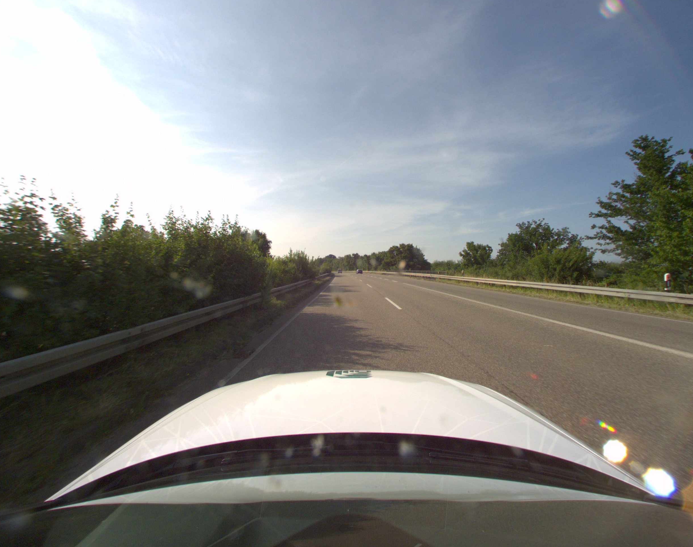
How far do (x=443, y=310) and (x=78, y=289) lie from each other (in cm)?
935

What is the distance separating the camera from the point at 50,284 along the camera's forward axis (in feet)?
8.88

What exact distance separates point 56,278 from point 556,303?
50.5 ft

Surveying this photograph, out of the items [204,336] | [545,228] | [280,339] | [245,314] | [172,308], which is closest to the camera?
[172,308]

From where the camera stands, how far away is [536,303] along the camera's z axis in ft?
38.6

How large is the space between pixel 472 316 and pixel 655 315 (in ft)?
20.9

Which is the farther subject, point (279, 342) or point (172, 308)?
point (279, 342)

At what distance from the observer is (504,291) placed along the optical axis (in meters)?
17.8

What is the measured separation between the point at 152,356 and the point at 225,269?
2518 mm

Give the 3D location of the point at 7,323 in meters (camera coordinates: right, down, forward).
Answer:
(-3.07, 0.45, 2.47)

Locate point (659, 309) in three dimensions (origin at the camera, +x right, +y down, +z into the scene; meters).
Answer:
(10.94, 1.25, 9.67)

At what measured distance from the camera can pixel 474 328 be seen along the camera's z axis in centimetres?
695

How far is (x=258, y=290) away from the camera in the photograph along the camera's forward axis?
26.7ft

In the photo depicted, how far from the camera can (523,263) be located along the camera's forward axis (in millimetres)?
23367

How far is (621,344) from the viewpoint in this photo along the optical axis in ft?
17.6

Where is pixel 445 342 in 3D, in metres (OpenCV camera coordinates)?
(2.00, 1.37, 5.57)

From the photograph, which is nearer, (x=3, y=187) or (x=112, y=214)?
(x=3, y=187)

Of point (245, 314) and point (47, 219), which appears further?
point (245, 314)

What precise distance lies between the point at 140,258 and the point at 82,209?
1047 mm

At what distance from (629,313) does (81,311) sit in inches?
567

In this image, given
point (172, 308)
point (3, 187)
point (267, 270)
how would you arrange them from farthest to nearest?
1. point (267, 270)
2. point (172, 308)
3. point (3, 187)

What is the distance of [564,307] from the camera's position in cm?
1076

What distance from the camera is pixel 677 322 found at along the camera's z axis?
806cm
